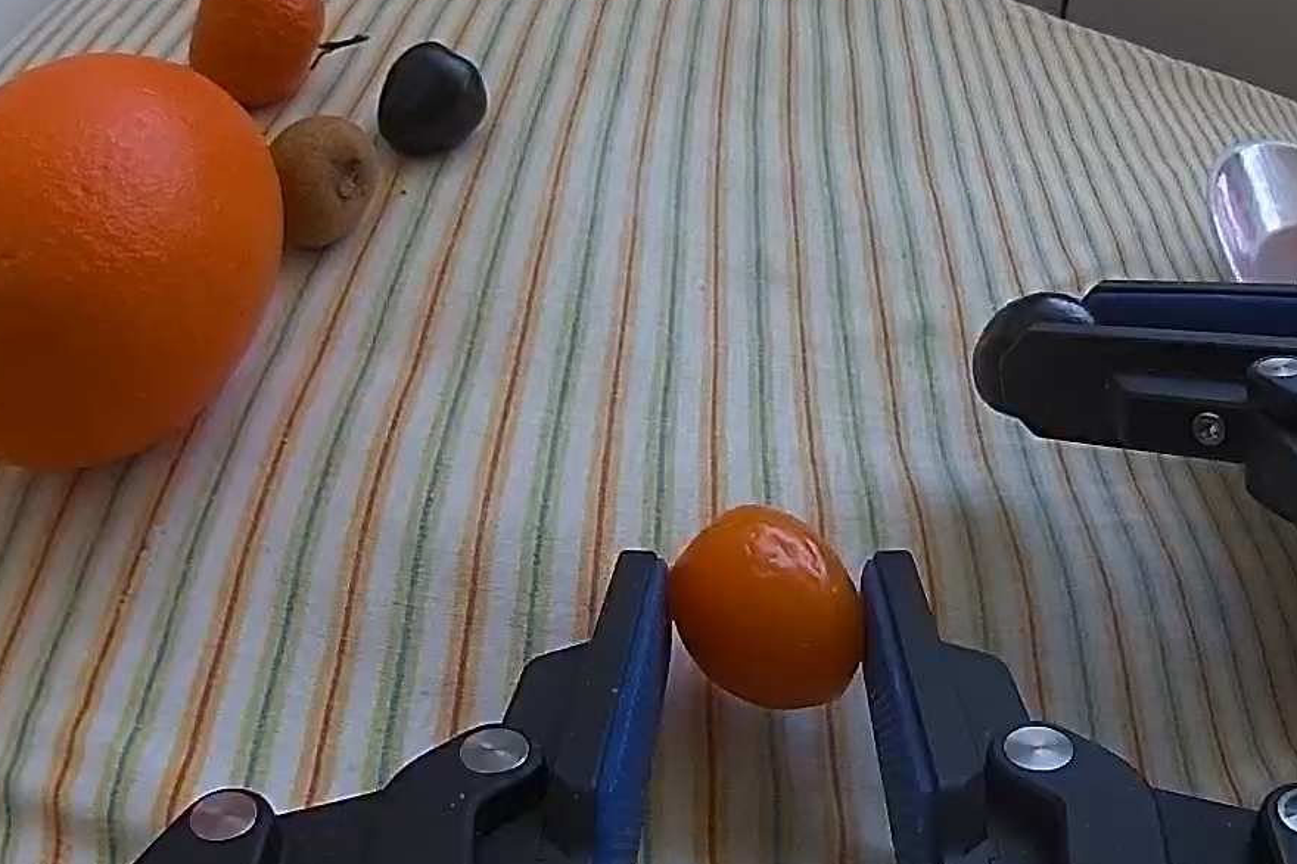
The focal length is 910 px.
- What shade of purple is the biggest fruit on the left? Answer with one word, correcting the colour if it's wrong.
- Orange
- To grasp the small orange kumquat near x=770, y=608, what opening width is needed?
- 2.9 cm
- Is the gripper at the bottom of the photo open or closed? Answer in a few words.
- Partly open, around a fruit
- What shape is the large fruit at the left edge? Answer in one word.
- Round
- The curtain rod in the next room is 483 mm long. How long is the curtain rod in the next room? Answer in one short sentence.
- The curtain rod is 483 mm long.
